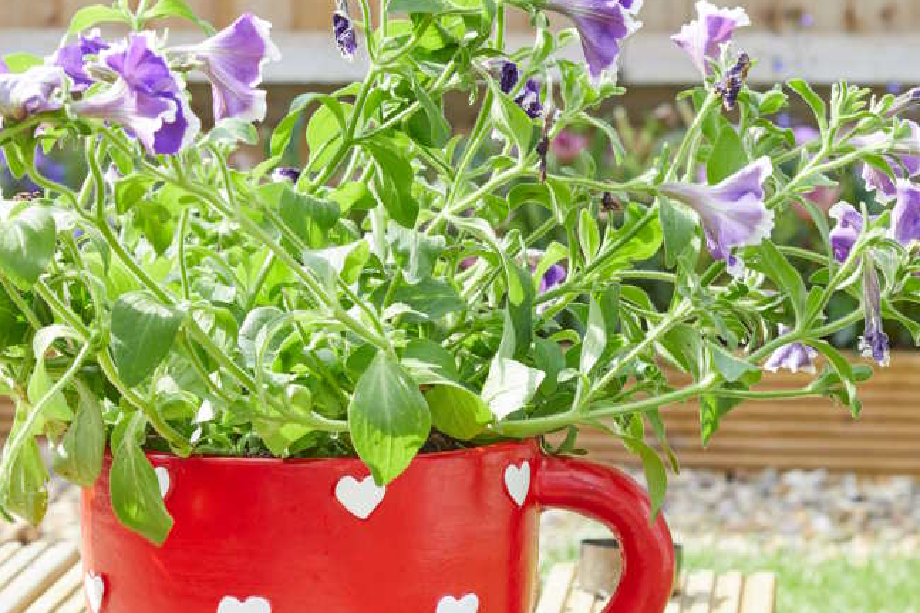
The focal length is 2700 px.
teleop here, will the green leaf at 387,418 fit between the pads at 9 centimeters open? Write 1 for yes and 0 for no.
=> 1
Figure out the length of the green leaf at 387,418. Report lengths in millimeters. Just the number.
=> 60
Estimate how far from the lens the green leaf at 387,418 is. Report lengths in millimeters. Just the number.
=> 1244
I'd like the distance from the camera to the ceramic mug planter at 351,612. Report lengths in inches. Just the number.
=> 52.5
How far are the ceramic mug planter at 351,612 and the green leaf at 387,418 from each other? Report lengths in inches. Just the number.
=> 5.3
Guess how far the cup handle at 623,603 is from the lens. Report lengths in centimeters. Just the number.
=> 143.0
